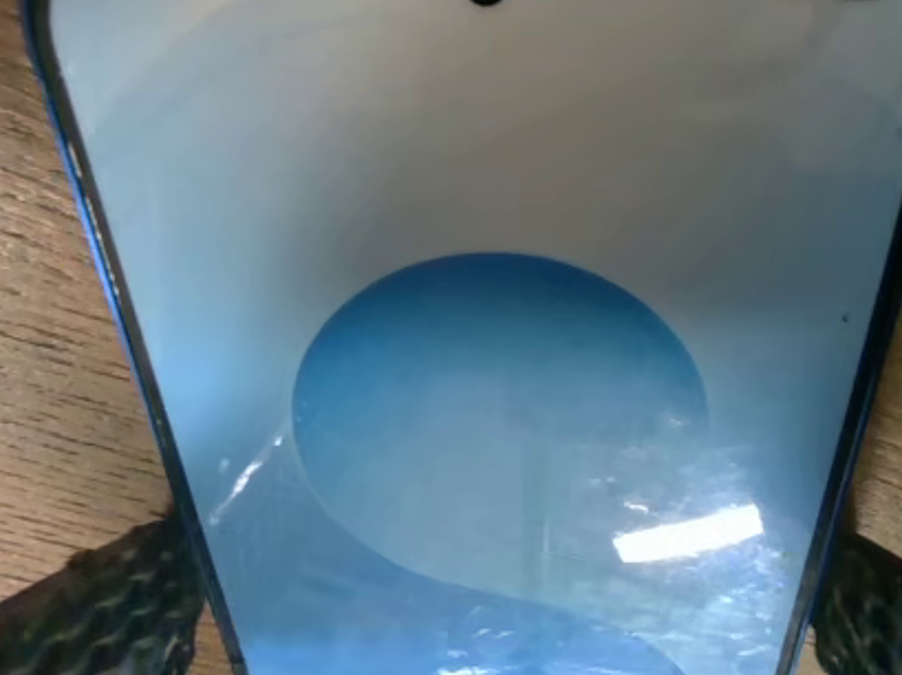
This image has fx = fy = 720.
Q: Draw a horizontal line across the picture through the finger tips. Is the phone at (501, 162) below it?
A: no
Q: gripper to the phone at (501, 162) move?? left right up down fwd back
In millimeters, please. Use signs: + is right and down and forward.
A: [-1, -56, -5]
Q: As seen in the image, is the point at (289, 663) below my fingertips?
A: yes
